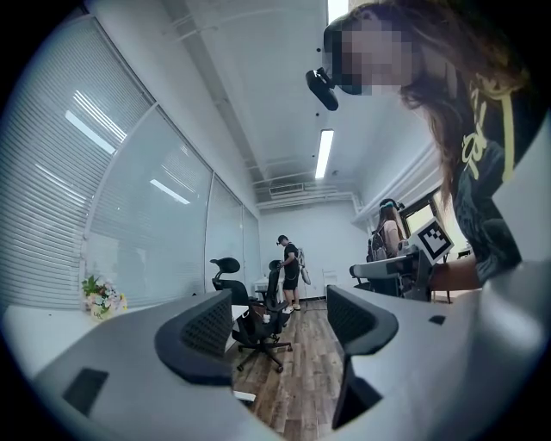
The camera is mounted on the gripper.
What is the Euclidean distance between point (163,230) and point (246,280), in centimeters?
About 177.0 cm, straight-line.
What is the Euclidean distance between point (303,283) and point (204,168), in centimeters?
About 317.5 cm, straight-line.
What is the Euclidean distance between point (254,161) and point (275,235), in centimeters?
About 200.3 cm, straight-line.
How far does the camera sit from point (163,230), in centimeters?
About 83.4 cm from the camera.
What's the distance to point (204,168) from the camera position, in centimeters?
Somewhere near 145.8 cm.
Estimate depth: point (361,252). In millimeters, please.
About 3101 mm from the camera.
